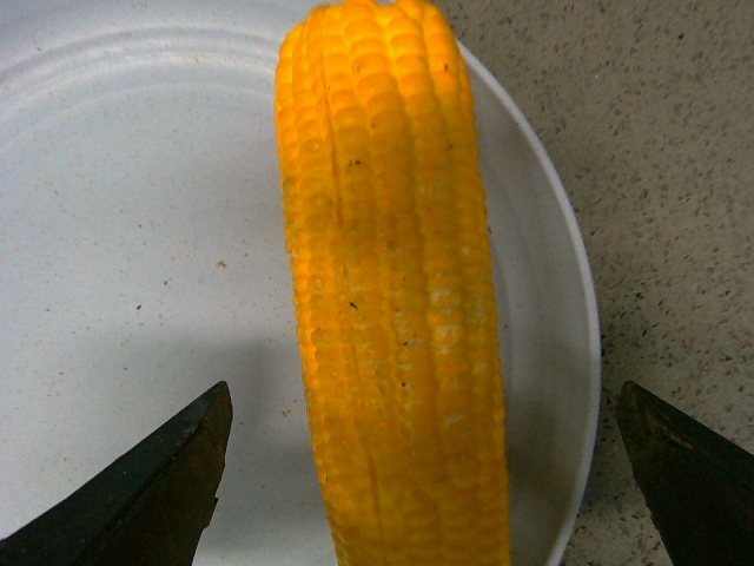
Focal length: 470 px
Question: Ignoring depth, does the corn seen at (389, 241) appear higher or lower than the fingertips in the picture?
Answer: higher

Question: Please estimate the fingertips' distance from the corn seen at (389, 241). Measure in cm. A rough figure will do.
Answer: 3 cm

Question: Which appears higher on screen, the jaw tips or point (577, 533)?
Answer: the jaw tips

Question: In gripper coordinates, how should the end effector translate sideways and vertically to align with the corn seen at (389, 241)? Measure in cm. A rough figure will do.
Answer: 1 cm to the left, 3 cm up

